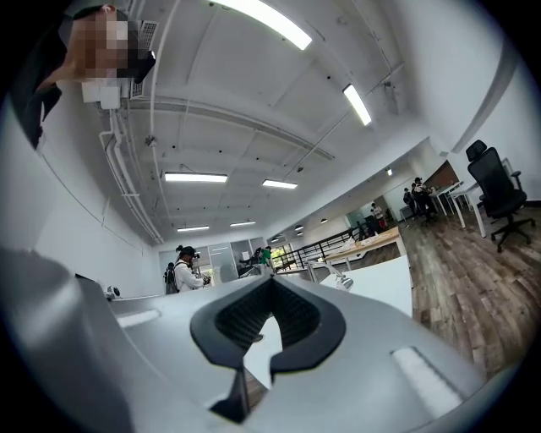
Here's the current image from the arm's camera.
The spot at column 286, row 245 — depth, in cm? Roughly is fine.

542

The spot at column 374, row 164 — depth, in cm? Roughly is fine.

297

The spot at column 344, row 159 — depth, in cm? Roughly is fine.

368

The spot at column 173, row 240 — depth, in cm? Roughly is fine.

472

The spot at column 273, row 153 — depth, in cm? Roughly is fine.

338

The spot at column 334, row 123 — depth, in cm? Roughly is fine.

264

